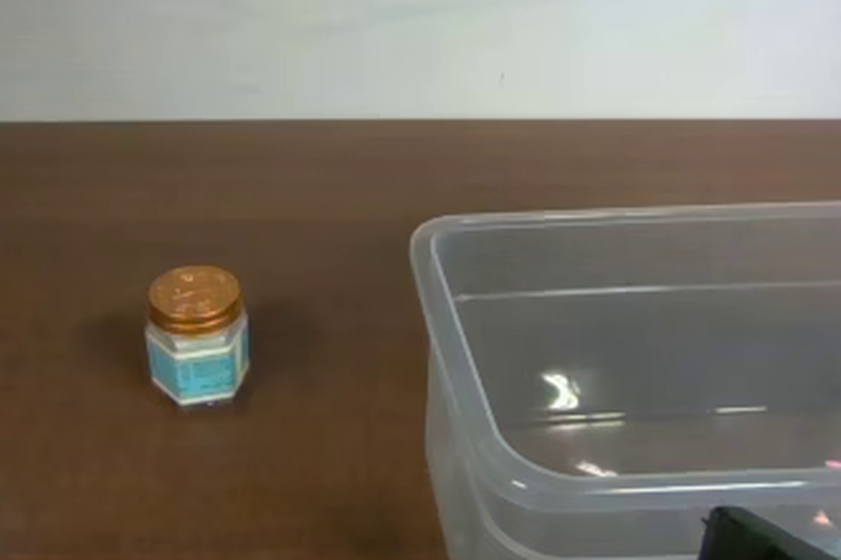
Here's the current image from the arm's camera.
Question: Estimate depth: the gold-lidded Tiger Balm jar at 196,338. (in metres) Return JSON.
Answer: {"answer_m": 0.340}

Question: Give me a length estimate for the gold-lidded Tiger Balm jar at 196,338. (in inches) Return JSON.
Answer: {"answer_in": 2.3}

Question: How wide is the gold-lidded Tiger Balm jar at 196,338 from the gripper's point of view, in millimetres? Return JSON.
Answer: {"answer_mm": 41}

